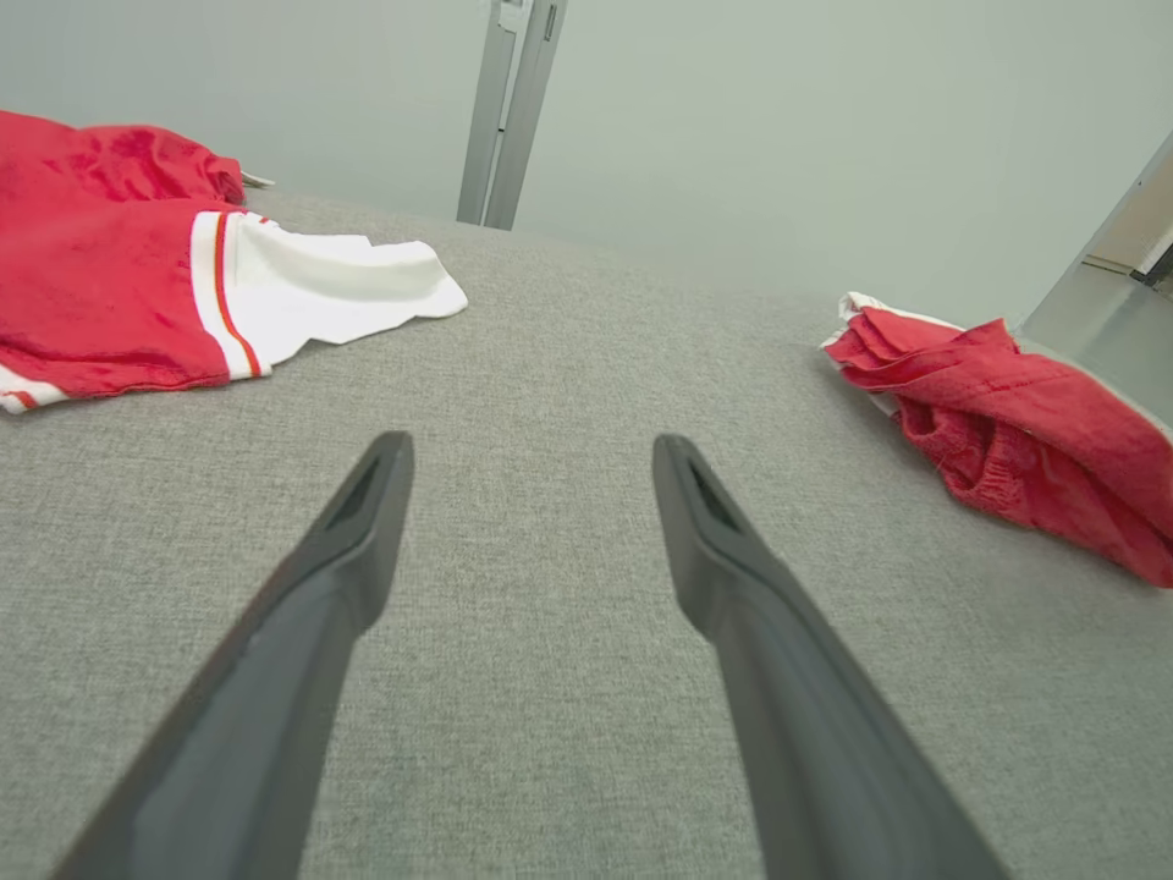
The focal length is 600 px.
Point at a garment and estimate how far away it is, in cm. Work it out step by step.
Position in the image: (1056, 460)
Endpoints: (987, 511), (1076, 370)
Apparent size = √((1076 - 987)² + (511 - 370)²) = 167 px
Actual size ≈ 7.7 cm
Distance = focal length · actual size / apparent size = 600 · 7.7 / 167 = 27.7 cm
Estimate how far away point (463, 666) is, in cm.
17.5
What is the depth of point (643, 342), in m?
0.336
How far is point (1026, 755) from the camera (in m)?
0.199
